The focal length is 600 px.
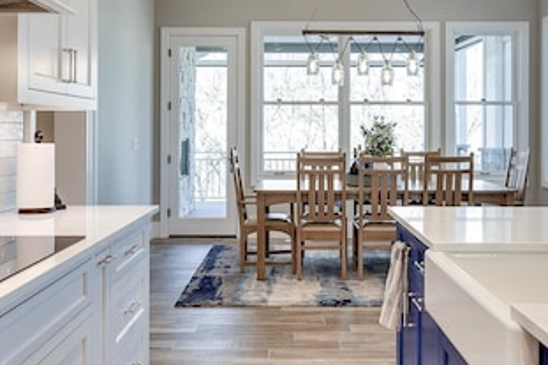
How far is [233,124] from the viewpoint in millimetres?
6642

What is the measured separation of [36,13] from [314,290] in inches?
124

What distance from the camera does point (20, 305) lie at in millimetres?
1467

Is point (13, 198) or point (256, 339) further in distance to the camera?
point (256, 339)

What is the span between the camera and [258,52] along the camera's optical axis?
6.51 metres

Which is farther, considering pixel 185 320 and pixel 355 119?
pixel 355 119

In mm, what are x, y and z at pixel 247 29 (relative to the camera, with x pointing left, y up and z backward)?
(285, 1698, -6498)

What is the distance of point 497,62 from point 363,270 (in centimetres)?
311

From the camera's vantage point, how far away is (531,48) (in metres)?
6.44

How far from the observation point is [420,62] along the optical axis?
663 cm

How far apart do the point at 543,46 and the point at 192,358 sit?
5.06 metres

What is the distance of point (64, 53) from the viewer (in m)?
2.40

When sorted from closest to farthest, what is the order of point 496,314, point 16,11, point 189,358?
point 496,314 → point 16,11 → point 189,358

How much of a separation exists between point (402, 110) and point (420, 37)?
82cm

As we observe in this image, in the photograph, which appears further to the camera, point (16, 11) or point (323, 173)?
point (323, 173)

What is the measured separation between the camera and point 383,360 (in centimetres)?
328

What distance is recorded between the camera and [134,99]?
5.76 m

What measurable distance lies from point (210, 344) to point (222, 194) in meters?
3.35

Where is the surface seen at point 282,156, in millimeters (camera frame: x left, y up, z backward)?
(-109, 310, -6765)

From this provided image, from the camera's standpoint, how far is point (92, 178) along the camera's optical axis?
4.30 meters

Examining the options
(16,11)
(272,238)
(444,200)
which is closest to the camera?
(16,11)

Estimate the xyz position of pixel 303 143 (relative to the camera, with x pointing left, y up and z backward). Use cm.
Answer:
(-35, 45, -677)

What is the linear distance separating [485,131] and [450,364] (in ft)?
17.6
